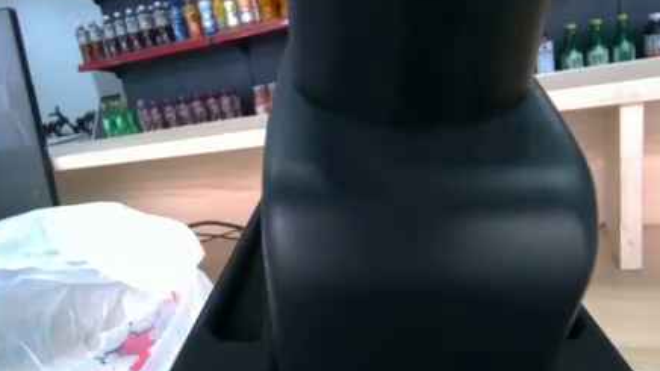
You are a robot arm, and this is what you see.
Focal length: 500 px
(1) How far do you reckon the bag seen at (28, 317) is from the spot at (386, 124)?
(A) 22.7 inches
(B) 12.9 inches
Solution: A
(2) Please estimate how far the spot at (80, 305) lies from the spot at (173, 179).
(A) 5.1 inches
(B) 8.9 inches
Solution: B
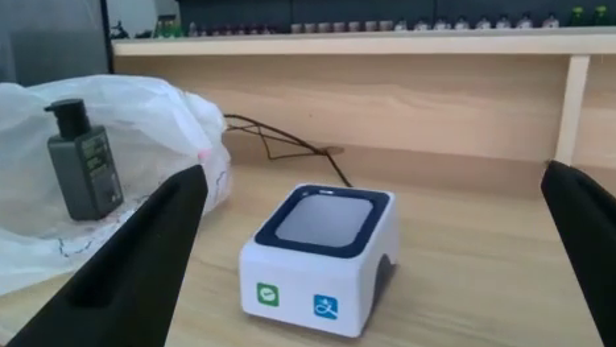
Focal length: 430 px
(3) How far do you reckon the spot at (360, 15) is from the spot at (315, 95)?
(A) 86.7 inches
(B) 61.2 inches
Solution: B
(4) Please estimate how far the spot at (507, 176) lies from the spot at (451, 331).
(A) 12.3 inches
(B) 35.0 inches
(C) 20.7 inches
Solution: A
